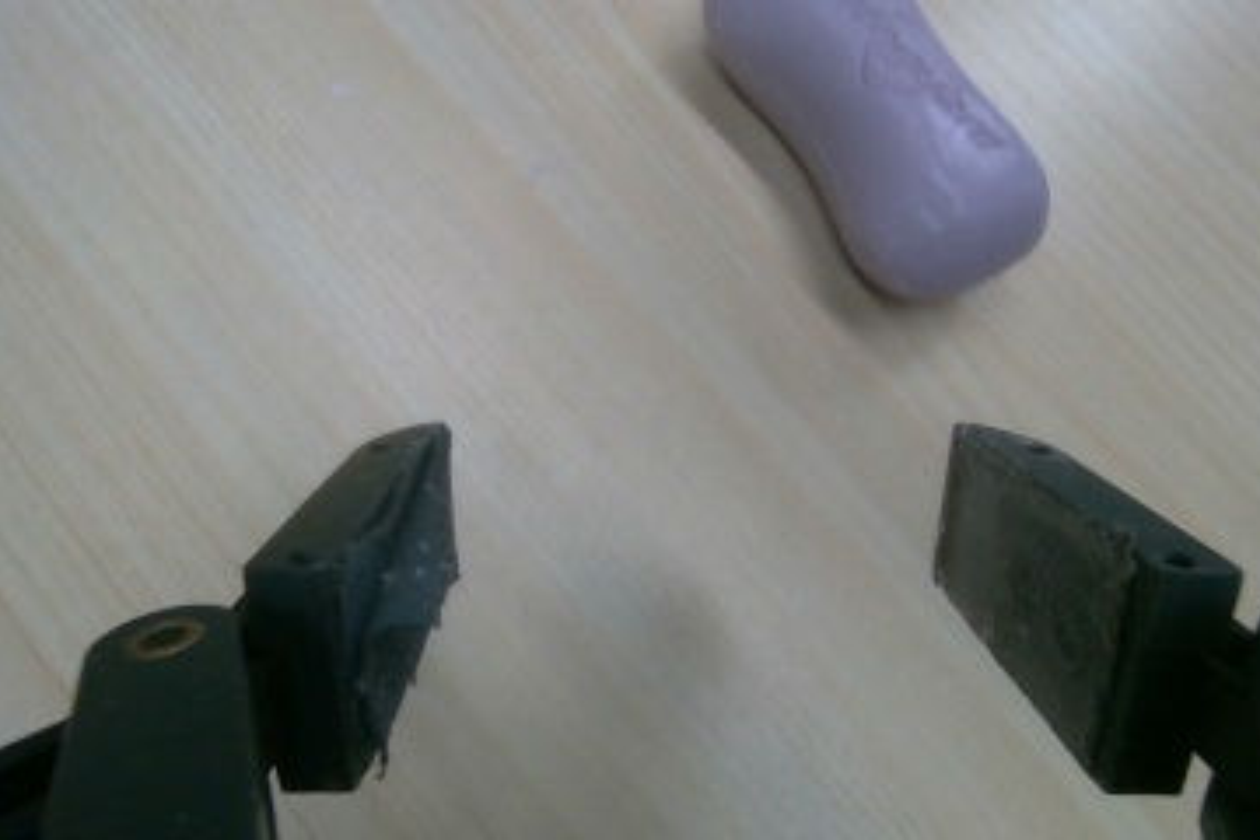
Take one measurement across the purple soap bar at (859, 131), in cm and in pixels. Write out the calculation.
Real size: about 4.0 cm
Endpoints: (805, 169), (958, 65)
Size in pixels = sqrt((958 - 805)^2 + (169 - 65)^2) = 185 px
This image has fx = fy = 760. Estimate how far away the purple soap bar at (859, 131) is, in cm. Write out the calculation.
Depth = focal length * real size / size in pixels = 760 * 4.0 / 185 = 16.4 cm
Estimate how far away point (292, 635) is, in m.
0.066
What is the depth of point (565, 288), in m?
0.157
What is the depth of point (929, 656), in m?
0.149
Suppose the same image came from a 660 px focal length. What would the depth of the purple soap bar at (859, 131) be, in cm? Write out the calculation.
Depth = focal length * real size / size in pixels = 660 * 4.0 / 185 = 14.3 cm
